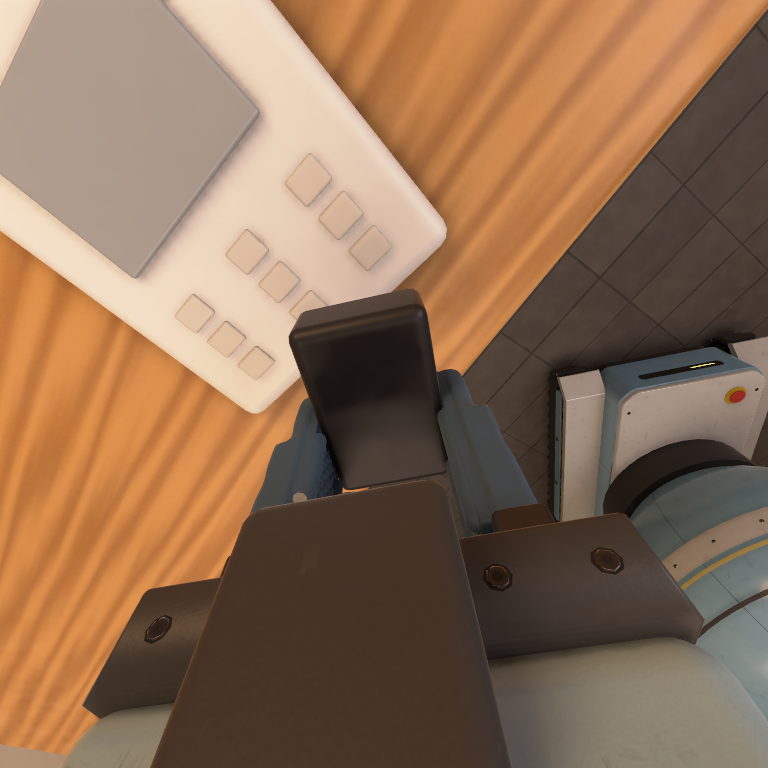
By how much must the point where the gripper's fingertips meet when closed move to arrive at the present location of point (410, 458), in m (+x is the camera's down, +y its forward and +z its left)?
(0.017, -0.019, -0.009)

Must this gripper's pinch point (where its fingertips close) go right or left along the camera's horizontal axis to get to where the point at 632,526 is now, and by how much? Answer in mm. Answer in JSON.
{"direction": "right", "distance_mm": 43}

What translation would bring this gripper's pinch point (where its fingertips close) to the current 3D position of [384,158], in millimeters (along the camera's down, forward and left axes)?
(-112, 8, 0)

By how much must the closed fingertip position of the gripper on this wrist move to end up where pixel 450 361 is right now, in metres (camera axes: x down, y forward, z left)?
(-0.026, 0.076, -0.041)

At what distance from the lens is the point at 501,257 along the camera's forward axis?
20.4 centimetres

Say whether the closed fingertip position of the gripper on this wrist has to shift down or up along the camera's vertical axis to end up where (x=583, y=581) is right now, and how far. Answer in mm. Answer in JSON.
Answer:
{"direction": "down", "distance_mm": 20}

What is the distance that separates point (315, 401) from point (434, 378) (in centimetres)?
4.1

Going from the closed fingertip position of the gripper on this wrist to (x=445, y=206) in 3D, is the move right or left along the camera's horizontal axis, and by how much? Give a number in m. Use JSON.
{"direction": "right", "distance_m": 0.031}

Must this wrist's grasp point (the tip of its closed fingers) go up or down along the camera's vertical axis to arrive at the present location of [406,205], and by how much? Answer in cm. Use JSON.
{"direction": "up", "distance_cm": 9.5}

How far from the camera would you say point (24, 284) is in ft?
0.668

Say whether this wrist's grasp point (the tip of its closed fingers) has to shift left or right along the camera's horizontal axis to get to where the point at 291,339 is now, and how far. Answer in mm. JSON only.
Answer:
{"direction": "left", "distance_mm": 29}

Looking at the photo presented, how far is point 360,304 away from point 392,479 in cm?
6.7

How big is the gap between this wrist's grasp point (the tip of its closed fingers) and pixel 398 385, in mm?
36

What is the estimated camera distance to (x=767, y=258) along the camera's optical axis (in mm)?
943

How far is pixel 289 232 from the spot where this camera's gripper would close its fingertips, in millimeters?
98

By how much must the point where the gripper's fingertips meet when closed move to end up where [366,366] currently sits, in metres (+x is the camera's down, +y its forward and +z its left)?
(-0.017, -0.038, 0.006)

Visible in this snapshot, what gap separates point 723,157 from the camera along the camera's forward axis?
2.727ft

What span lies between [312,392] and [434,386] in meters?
0.041

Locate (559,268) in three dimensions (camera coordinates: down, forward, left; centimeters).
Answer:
(-29.3, 94.0, -44.5)

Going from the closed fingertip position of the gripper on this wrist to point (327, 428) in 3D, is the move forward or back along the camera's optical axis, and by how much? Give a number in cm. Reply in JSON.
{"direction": "back", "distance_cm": 2.7}
